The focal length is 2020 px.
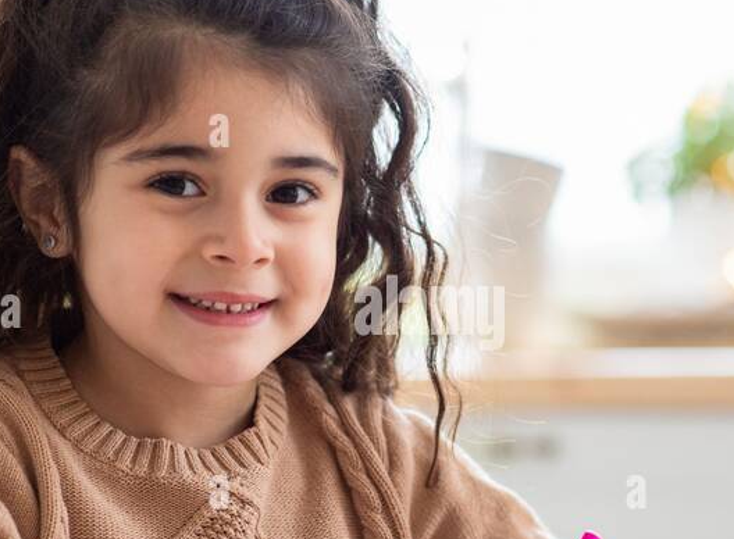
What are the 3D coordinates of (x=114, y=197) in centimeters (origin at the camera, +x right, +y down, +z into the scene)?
(-15, -4, 124)

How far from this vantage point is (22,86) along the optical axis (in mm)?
1334

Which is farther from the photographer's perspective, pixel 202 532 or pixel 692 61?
pixel 692 61

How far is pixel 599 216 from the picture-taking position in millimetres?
3234

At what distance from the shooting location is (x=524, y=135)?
325cm

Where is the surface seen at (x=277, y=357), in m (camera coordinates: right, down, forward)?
(-0.06, 0.06, 1.37)

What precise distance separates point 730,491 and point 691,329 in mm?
485

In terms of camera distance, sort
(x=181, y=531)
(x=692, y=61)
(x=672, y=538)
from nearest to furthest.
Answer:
(x=181, y=531)
(x=672, y=538)
(x=692, y=61)

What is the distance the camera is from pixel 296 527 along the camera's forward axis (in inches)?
50.1

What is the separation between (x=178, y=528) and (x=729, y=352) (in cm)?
176

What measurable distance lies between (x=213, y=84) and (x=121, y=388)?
204mm

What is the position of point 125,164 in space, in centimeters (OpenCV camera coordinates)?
(-15, -6, 123)

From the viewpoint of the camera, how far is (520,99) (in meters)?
3.25

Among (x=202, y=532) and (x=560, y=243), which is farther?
(x=560, y=243)

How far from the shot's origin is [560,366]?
8.73 feet

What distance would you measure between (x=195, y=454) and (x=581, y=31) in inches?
82.3

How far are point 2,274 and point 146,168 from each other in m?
0.17

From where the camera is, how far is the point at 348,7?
1.34 metres

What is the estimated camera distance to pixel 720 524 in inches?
99.0

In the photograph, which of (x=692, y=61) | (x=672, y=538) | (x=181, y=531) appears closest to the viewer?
(x=181, y=531)

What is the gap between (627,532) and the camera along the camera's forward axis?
8.43 ft

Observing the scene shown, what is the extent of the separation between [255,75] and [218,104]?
0.11ft

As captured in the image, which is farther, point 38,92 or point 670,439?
point 670,439
